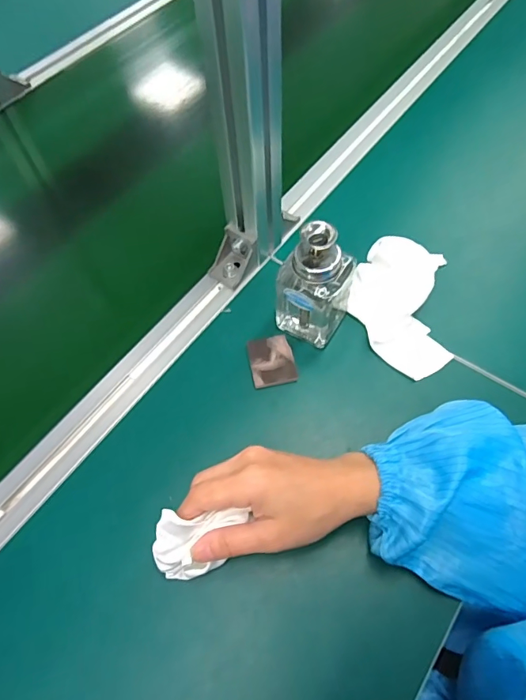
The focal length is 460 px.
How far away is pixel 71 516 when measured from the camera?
362mm

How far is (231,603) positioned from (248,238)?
0.31 metres

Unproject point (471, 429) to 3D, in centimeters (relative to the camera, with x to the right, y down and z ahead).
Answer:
(14.9, 5.7, 32.3)

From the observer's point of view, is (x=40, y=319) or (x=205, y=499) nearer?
(x=205, y=499)

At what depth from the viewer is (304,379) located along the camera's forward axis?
413 mm

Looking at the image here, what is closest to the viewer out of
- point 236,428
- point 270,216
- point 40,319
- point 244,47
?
point 244,47

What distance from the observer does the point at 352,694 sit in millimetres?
302

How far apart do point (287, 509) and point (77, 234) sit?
679 millimetres

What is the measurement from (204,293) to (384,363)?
0.19 metres

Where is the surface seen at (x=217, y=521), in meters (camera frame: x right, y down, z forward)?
(-0.031, 0.121, 0.320)

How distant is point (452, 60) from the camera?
25.32 inches

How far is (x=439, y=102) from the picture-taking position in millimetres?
626

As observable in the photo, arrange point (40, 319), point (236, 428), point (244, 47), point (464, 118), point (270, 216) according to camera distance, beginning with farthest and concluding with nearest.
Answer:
1. point (40, 319)
2. point (464, 118)
3. point (270, 216)
4. point (236, 428)
5. point (244, 47)

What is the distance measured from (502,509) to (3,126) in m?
0.73

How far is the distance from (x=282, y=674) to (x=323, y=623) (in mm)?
42

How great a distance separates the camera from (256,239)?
0.44 m

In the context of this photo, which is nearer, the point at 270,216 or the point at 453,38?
the point at 270,216

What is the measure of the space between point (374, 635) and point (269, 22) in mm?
419

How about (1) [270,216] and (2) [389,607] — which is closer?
(2) [389,607]

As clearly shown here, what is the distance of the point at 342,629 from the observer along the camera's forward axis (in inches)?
12.58

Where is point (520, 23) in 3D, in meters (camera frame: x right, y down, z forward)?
(0.377, -0.478, 0.679)

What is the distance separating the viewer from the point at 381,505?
0.31 metres

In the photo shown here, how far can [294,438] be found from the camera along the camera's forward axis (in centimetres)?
38.7
